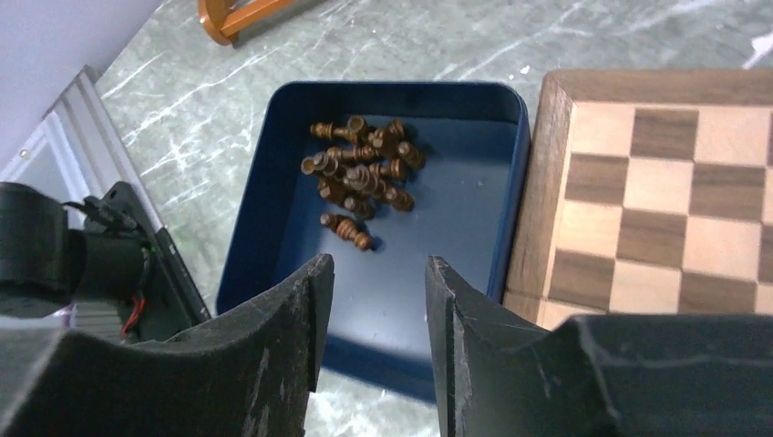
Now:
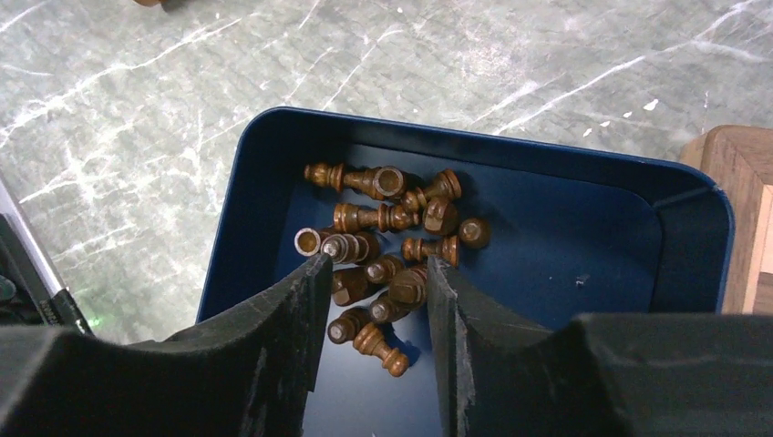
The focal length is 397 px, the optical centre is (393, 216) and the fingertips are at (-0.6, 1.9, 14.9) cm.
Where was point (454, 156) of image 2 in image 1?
[404, 112]
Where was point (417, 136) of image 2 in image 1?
[381, 96]
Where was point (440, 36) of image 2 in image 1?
[398, 43]
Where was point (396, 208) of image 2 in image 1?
[365, 146]
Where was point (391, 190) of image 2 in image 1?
[356, 129]
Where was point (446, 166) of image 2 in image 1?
[399, 121]
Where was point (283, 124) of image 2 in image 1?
[294, 94]
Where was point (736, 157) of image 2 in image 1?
[556, 88]
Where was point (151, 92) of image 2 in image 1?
[223, 98]
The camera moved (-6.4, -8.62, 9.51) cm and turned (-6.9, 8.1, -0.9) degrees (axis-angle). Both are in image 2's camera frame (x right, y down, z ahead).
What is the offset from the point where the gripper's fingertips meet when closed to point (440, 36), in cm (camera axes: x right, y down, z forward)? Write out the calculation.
Match in image 1: (398, 43)
Lens distortion: small
Corrected for the turn = (398, 43) rotated by (6.9, -8.1, 0.9) degrees = (343, -19)
Disparity in x = 343 - 440 = -97 px
Pixels from centre = 343 - 393 = -50 px
Depth = (focal length × move right - pixels from centre × move ahead) / disparity = (397 × (-6.4) - (-50) × 9.51) / (-97) = (-2540.8 - (-475.5)) / (-97) = -2065.3 / (-97) = 21.3 cm
Right of the camera = (x - centre x) × depth / focal length = (440 - 393) × 21.3 / 397 = 2.5 cm
Down from the camera = (y - centre y) × depth / focal length = (36 - 216) × 21.3 / 397 = -9.7 cm
Offset = (right, down, depth) - fingertips = (2.5, -9.7, 21.3) - (-0.6, 1.9, 14.9) = (3.1, -11.6, 6.4) cm
Would closing now pinch that exact spot? no
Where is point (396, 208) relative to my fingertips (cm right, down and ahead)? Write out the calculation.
Match in image 1: (365, 146)
Lens distortion: small
Corrected for the turn = (365, 146) rotated by (6.9, -8.1, 0.9) degrees = (307, 92)
Disparity in y = 92 - 208 = -116 px
Pixels from centre = 92 - 216 = -124 px
Depth = (focal length × move down - pixels from centre × move ahead) / disparity = (397 × (-8.62) - (-124) × 9.51) / (-116) = (-3422.14 - (-1179.24)) / (-116) = -2242.9 / (-116) = 19.3 cm
Right of the camera = (x - centre x) × depth / focal length = (396 - 393) × 19.3 / 397 = 0.1 cm
Down from the camera = (y - centre y) × depth / focal length = (208 - 216) × 19.3 / 397 = -0.4 cm
Offset = (right, down, depth) - fingertips = (0.1, -0.4, 19.3) - (-0.6, 1.9, 14.9) = (0.7, -2.3, 4.4) cm
Would closing now pinch that exact spot? no
